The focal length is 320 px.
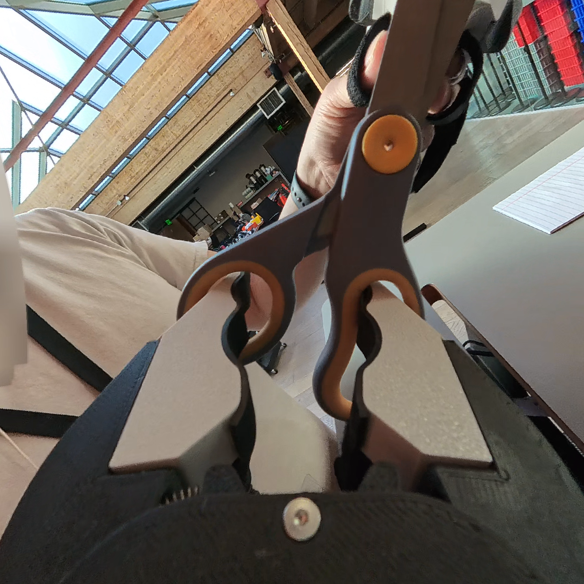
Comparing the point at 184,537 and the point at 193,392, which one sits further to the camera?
the point at 193,392

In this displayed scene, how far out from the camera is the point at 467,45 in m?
0.160

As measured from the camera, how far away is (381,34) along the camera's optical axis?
158 mm

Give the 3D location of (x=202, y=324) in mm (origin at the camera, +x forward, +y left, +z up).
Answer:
(100, 28, -10)

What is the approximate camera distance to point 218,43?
4.545m

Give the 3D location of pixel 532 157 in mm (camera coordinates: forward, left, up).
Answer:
(486, -378, 210)

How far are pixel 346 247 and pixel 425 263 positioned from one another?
40.2 cm

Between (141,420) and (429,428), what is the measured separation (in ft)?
0.206

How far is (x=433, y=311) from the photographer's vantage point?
1.224ft

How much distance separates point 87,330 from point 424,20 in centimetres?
31.7

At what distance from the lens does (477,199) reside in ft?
1.657

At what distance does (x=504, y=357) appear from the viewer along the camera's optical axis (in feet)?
0.882

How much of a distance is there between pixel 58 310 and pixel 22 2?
7.489 m

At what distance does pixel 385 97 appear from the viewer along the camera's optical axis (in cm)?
10.2

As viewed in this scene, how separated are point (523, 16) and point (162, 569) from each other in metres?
4.545

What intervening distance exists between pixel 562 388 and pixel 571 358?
0.028m

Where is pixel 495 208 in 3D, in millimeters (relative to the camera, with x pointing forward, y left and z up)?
(447, -293, 118)

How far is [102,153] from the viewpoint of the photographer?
5144 millimetres

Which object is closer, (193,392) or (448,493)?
(448,493)

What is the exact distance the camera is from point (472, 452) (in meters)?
0.061
